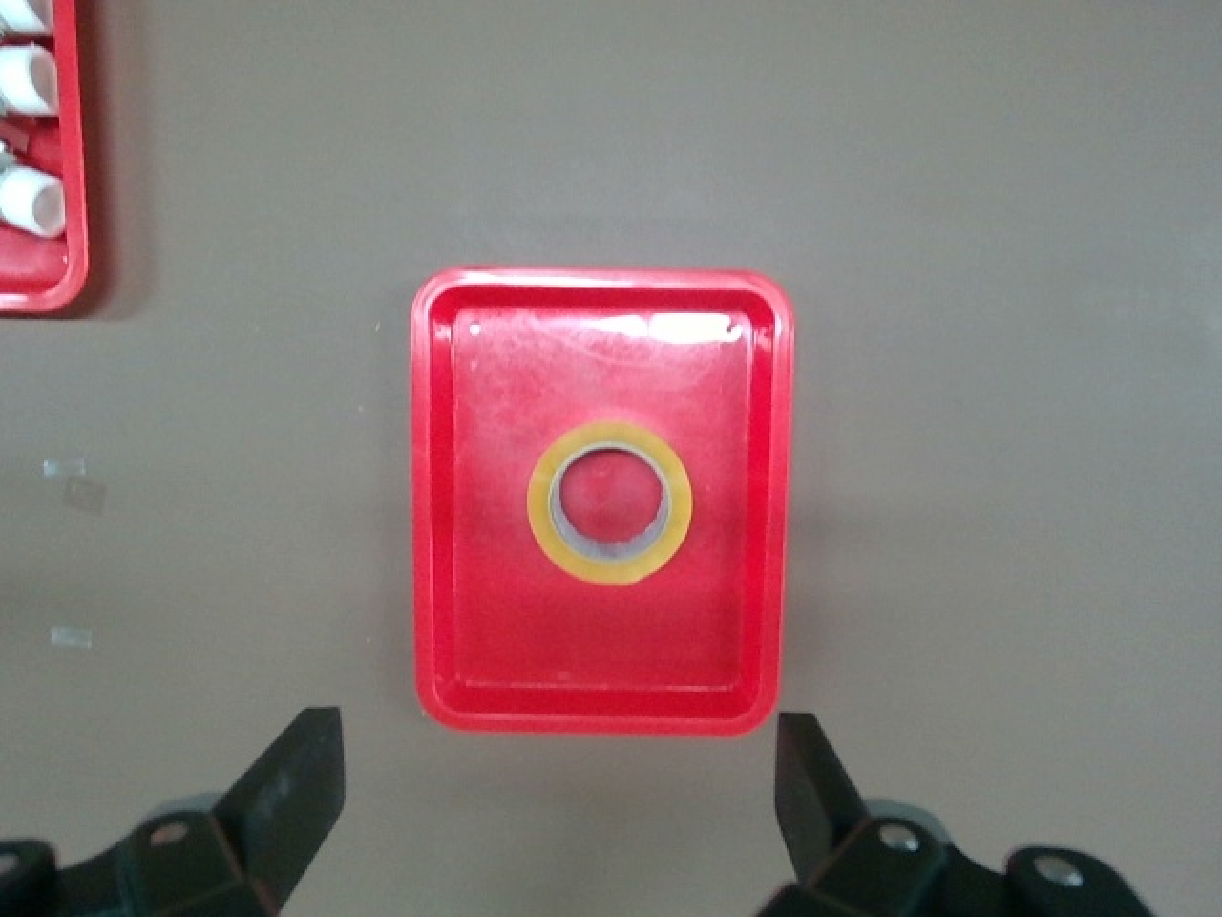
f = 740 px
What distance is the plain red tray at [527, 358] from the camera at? 53.9 cm.
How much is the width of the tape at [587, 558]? 11.1 cm.
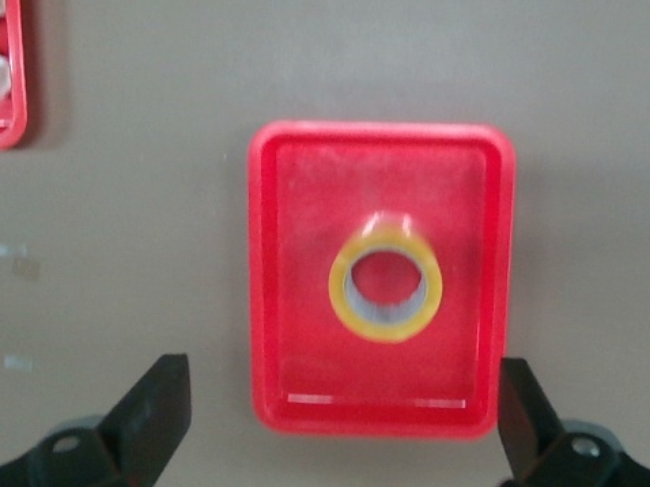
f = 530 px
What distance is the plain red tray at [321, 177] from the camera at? 55.2 cm.
